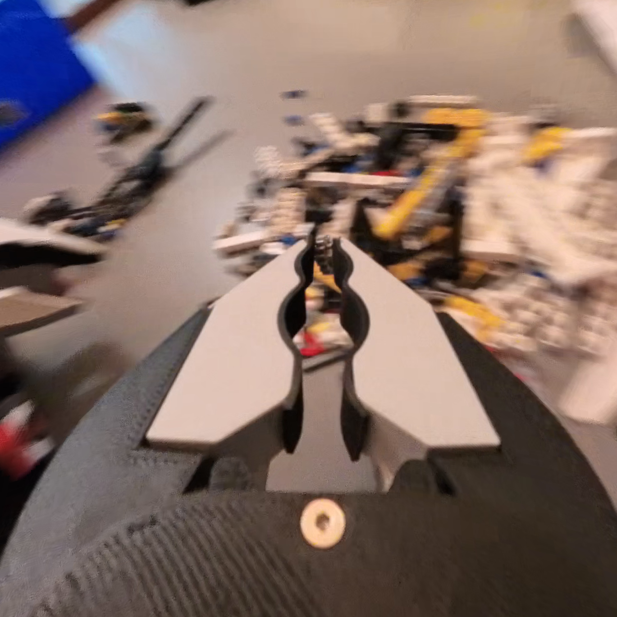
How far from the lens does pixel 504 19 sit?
282 mm

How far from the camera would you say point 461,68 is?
10.71 inches

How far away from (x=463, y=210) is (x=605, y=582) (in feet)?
0.585

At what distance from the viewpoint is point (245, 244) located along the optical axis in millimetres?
253

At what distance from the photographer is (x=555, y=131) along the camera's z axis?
0.677 ft

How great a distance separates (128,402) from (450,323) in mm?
73

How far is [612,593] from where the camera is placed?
49 mm

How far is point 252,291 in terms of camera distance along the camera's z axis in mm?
102

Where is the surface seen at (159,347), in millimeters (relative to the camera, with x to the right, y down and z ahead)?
(-34, 8, 86)

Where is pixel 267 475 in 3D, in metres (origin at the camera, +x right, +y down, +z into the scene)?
(-0.019, 0.079, 0.186)

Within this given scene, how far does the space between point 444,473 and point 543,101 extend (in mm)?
277

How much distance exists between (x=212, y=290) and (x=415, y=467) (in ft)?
0.697

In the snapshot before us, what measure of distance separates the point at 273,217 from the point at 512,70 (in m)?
0.215

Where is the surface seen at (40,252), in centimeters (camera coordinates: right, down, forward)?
(-13.3, -2.9, 18.6)

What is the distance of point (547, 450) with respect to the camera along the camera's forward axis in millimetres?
64

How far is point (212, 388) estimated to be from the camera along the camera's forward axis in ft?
0.251

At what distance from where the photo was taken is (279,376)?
0.257ft

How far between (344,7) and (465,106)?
0.254m
